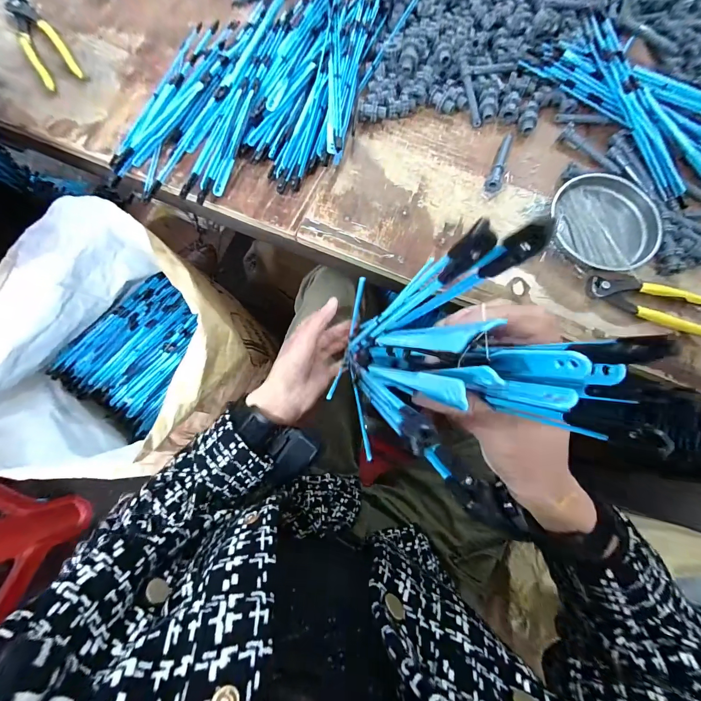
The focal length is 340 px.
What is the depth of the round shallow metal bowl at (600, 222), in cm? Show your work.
Endpoints: (550, 215), (659, 215)
True size: about 13.7 cm
Size in the image = 659 - 550 = 109 px
Distance from the camera = focal length * true size / size in the image = 340 * 13.7 / 109 = 42.7 cm
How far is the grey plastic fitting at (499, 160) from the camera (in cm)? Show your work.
Endpoints: (512, 135), (487, 195)
True size: about 8.5 cm
Size in the image = sqrt((512 - 487)^2 + (195 - 135)^2) = 65 px
Distance from the camera = focal length * true size / size in the image = 340 * 8.5 / 65 = 44.5 cm
